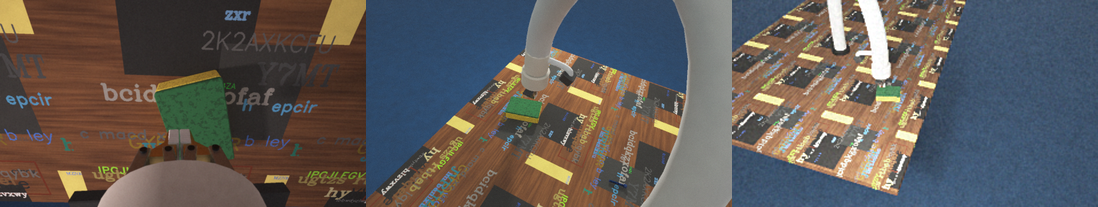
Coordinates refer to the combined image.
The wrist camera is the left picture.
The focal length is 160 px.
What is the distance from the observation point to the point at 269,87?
17.9 cm

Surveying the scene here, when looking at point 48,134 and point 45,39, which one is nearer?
point 45,39

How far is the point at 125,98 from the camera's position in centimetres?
18.4

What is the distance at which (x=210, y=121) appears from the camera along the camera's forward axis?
0.163 meters

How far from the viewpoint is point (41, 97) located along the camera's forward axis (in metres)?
0.184

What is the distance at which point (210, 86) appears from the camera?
0.480 ft

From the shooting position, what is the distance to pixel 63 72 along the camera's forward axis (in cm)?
17.1

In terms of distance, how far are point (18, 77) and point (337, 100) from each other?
34.9 cm

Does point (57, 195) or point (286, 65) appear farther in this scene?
point (57, 195)

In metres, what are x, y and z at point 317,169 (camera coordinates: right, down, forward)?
(0.191, 0.094, 0.235)

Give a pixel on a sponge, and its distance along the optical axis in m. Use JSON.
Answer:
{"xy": [197, 109], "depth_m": 0.157}

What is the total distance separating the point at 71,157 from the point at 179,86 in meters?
0.187

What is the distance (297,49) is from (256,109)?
0.072 meters

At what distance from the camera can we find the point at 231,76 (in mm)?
174

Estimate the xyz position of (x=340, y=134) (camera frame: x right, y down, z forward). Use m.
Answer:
(0.198, 0.038, 0.207)

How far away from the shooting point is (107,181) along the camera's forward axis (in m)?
0.244

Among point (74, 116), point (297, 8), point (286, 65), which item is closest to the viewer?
point (297, 8)

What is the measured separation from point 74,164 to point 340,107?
0.344 m
